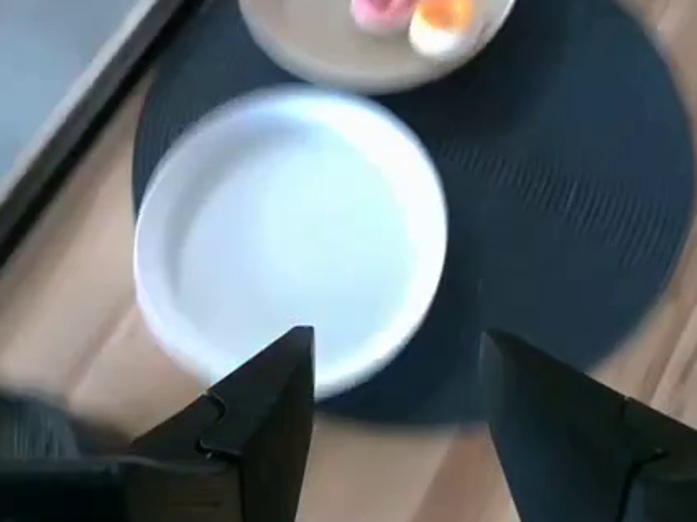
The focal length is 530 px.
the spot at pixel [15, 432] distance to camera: 255 millimetres.
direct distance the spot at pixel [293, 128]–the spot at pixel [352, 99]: 47 millimetres.
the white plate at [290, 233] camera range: 351 millimetres.
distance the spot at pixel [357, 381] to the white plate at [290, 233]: 105 millimetres.
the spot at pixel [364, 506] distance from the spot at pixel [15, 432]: 186 millimetres.
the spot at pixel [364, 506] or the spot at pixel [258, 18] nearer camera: The spot at pixel [364, 506].
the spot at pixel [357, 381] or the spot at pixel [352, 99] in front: The spot at pixel [357, 381].
